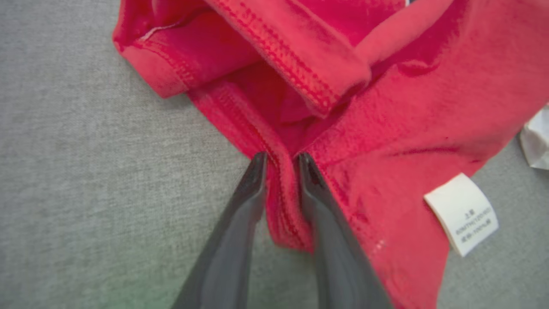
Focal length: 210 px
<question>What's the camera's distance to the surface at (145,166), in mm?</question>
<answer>86 mm</answer>
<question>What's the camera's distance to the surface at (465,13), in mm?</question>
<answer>113 mm</answer>
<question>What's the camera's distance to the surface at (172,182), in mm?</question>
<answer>86 mm</answer>
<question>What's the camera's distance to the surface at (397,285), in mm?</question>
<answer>79 mm</answer>
